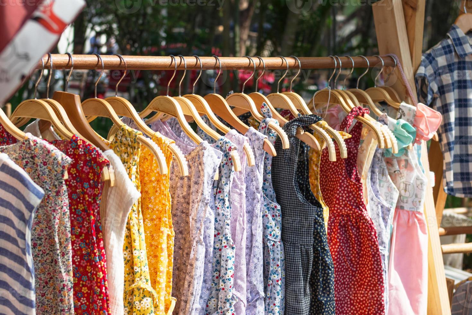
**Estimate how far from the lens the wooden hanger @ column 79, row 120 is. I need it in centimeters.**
That's 166.1 centimeters.

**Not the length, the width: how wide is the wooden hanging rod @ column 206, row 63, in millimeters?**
31 millimeters wide.

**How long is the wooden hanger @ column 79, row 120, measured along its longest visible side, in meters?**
Looks like 0.338 meters.

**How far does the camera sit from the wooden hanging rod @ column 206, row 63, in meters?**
1.896 meters from the camera.

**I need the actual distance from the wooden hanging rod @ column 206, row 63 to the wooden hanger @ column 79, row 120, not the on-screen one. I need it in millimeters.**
415 millimeters or so.

